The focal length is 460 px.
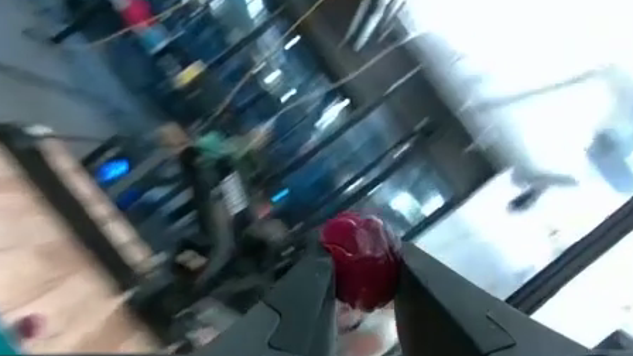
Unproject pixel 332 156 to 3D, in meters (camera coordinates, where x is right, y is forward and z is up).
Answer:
(0.140, 3.950, 0.188)

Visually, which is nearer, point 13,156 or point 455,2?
point 13,156

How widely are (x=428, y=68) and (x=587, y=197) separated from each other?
1.657 m

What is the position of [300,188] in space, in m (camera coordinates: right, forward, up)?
(-0.138, 3.912, -0.091)

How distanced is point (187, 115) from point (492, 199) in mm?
2778

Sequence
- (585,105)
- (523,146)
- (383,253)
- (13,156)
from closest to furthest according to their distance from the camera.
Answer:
(383,253), (13,156), (585,105), (523,146)

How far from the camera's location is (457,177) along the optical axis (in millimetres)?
4073

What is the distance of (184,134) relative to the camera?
221.2 cm

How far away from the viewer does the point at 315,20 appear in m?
4.023

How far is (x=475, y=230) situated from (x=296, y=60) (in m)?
2.177

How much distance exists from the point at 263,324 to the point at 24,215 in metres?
0.686

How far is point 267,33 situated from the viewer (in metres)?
4.008

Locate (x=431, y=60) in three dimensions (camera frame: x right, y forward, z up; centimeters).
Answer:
(100.7, 400.1, 103.2)

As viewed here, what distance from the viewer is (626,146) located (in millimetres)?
2959

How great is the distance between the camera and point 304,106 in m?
3.967

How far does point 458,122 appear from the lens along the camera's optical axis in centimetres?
409.5

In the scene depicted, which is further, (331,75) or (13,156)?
(331,75)

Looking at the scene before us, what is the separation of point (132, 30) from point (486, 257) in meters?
3.657

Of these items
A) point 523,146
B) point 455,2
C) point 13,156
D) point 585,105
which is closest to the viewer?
point 13,156

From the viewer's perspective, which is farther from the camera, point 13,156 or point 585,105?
point 585,105

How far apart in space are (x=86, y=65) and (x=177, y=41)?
857 mm

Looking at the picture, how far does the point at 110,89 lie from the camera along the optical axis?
4040 mm

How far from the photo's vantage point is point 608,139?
3070 mm
